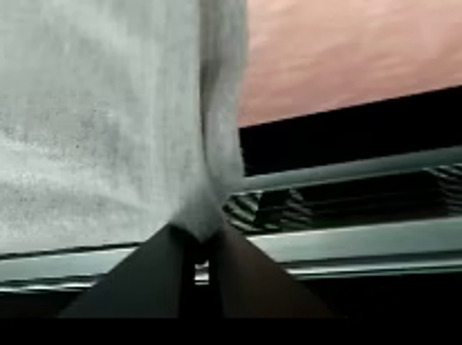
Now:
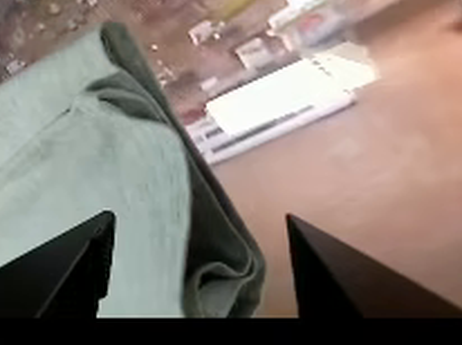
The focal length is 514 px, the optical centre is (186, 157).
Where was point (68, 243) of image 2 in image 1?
on the gripper
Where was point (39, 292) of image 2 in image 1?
on the gripper
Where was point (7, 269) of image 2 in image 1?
on the gripper
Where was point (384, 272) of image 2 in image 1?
on the gripper
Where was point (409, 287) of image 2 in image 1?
on the gripper
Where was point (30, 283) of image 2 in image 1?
on the gripper
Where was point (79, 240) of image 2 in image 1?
on the gripper
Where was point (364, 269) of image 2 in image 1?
on the gripper
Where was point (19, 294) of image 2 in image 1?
on the gripper
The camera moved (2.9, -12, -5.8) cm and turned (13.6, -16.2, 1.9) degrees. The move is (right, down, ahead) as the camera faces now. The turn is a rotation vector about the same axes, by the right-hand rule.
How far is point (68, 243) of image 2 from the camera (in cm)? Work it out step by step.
Match in image 1: it moves with the camera, so can't triangulate
Estimated depth ≈ 16.8 cm
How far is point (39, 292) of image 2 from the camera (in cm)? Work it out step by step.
Match in image 1: it moves with the camera, so can't triangulate
Estimated depth ≈ 14.1 cm
